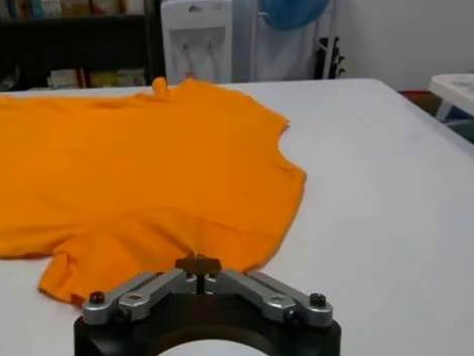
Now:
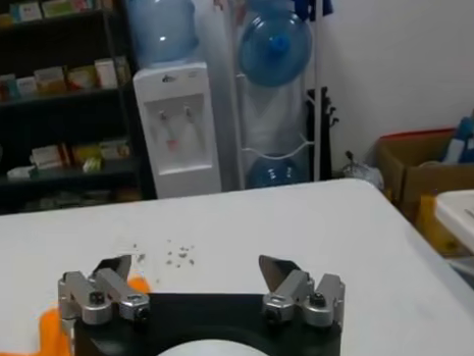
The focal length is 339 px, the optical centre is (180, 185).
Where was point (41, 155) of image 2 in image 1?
[59, 78]
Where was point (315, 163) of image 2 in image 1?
hidden
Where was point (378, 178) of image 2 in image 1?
hidden
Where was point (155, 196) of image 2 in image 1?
hidden
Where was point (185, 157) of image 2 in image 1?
hidden
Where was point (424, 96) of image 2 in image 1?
[427, 57]
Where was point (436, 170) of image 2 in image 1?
hidden
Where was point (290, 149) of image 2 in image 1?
hidden
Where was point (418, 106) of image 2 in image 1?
[419, 66]
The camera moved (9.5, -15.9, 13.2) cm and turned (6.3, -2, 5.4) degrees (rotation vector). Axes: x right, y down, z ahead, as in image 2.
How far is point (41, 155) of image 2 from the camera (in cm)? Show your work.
Same point in image 1: (59, 78)
Lens distortion: small
With the camera's turn undone = (59, 78) rotated by (-6.3, 2, -5.4) degrees = (68, 129)
Disparity in x = 68 - 41 = 27 px
Pixels from centre = 68 - 180 = -112 px
Depth = (focal length * move right - pixels from centre * move ahead) / disparity = (339 * 9.5 - (-112) * 13.2) / 27 = (3220.5 - (-1478.4)) / 27 = 4698.9 / 27 = 174.0 cm
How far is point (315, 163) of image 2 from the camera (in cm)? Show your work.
Same point in image 1: hidden, so can't triangulate
Depth by eye ≈ 145.2 cm
